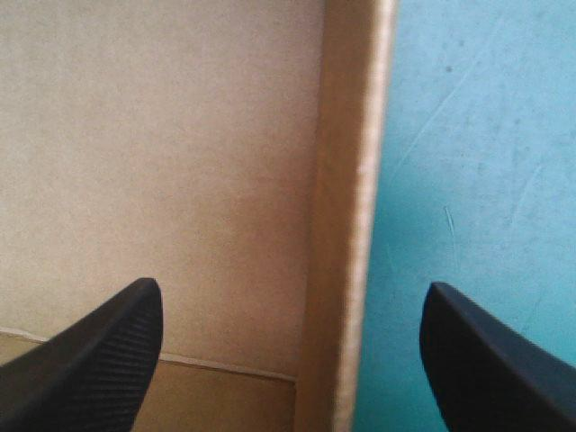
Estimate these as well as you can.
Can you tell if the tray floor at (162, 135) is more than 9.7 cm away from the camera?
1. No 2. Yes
2

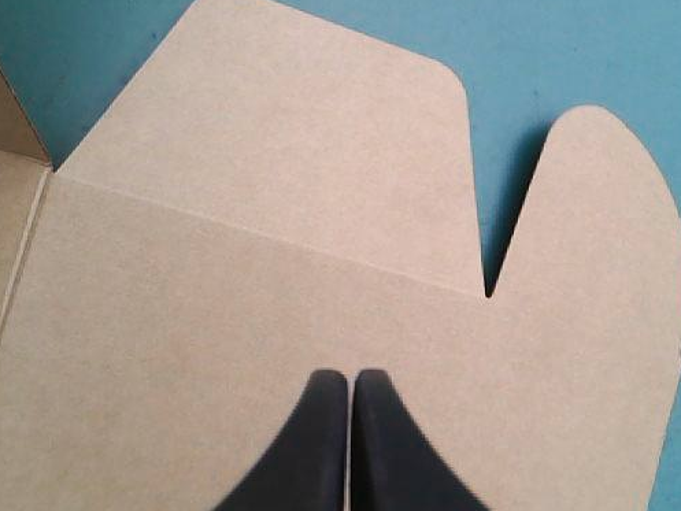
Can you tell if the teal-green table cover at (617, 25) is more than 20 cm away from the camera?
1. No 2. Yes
2

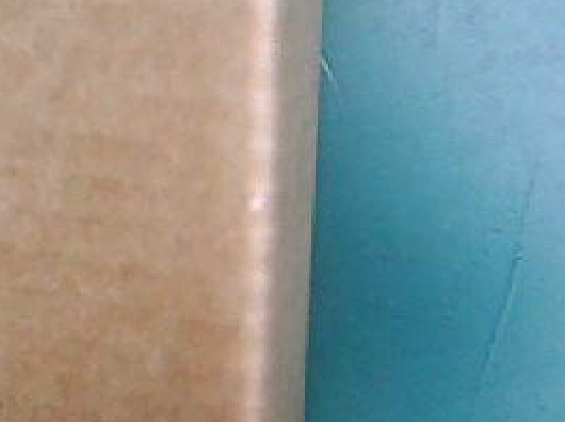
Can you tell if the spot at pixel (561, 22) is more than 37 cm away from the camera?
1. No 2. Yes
1

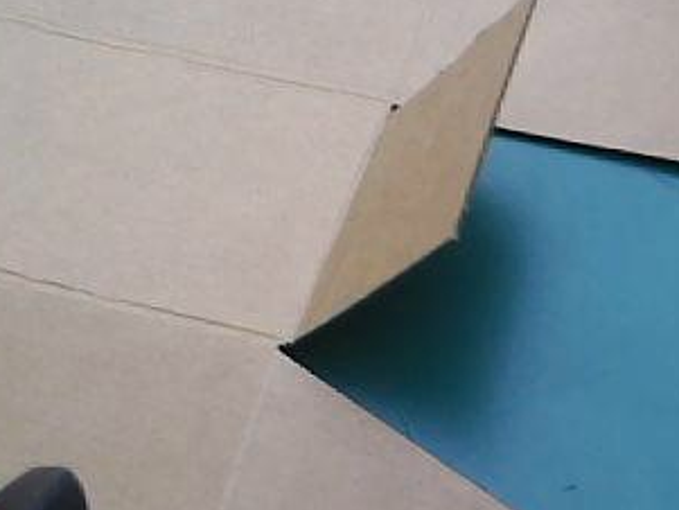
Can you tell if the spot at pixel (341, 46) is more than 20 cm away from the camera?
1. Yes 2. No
1

